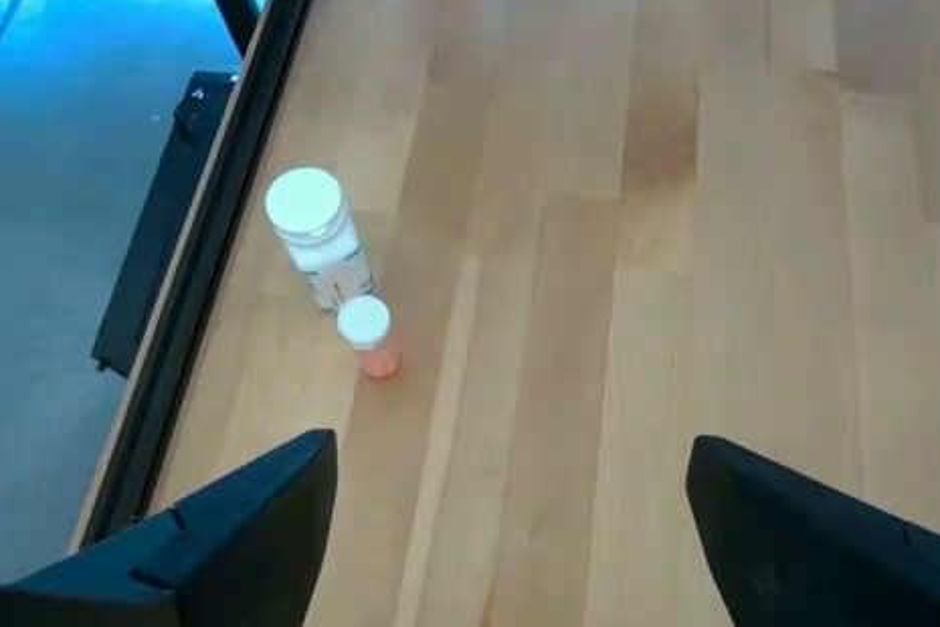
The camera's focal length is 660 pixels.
To close up the packing gap between the gripper and the white bottle near (314,225), which direction should the white bottle near (314,225) be pushed, as seen from the camera, right or left? Format: JSON
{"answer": "right"}
Which answer, right or left, is the true side of the gripper where the white bottle near (314,225) sits in the camera view? Format: JSON
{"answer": "left"}
